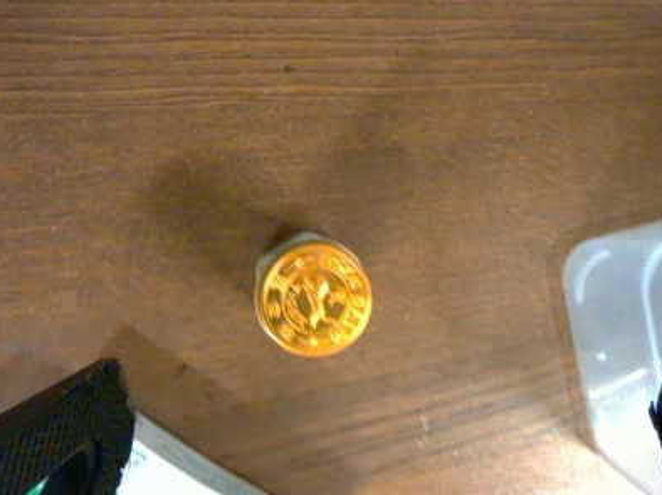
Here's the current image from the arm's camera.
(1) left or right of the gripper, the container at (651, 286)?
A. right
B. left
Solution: A
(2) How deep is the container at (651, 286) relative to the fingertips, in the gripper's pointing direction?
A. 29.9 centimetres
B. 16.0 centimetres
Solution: B
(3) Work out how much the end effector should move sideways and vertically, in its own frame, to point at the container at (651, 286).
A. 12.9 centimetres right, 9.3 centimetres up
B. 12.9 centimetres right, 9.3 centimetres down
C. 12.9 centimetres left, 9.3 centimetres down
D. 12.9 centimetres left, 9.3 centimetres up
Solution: B
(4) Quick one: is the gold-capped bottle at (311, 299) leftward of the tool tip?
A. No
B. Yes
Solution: B
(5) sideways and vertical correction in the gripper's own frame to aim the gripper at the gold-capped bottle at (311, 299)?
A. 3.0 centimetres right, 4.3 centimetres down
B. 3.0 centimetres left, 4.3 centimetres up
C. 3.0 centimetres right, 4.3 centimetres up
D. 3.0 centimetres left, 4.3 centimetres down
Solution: D
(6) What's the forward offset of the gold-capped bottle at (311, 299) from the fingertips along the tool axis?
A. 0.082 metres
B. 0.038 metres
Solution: A
